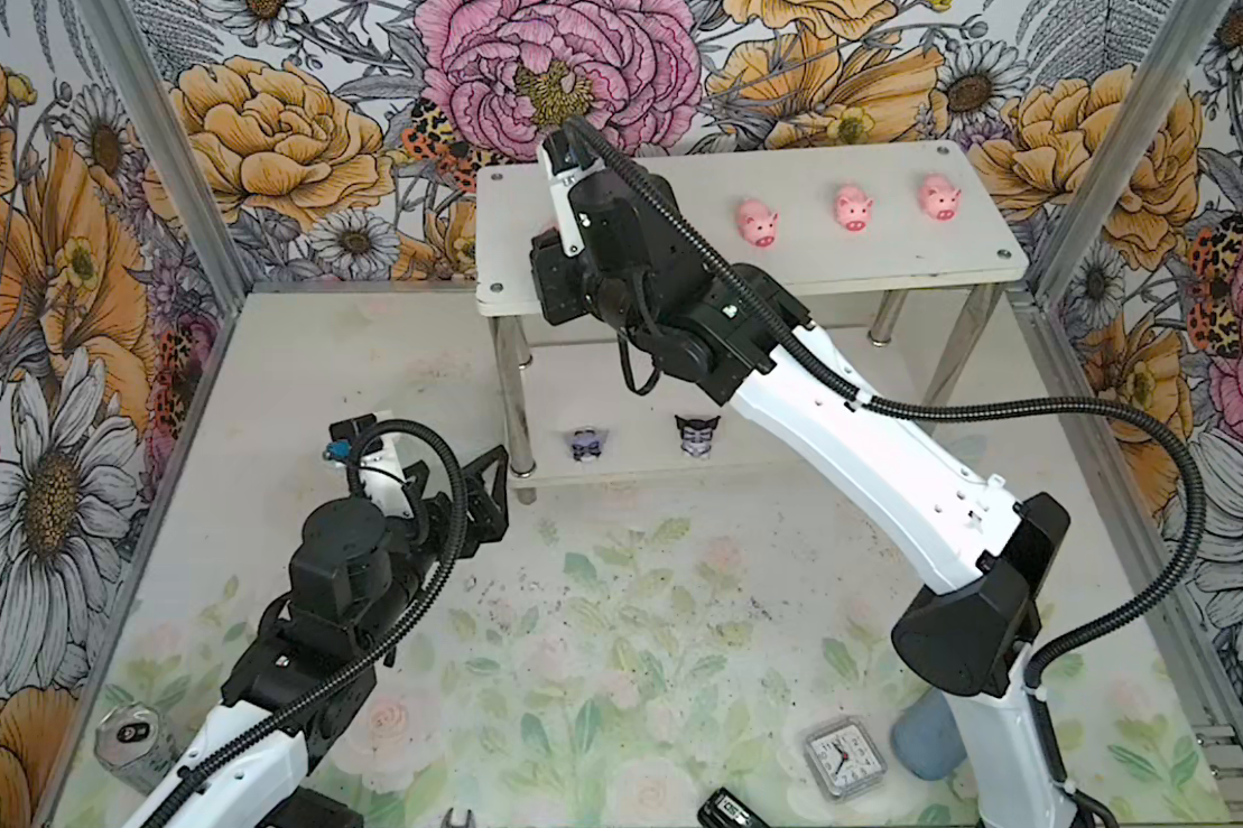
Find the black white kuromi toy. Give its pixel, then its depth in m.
(694, 437), 0.938 m
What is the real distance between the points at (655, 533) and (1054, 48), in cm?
73.7
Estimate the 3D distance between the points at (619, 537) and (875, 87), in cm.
62.2
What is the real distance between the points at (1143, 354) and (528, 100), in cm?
83.4
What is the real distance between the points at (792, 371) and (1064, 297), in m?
0.924
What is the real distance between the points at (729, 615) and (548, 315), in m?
0.432
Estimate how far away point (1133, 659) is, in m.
0.892
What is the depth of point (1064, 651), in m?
0.544
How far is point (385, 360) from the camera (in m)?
1.138
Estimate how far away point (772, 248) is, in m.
0.781
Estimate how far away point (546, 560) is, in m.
0.963
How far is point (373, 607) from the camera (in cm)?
61.1
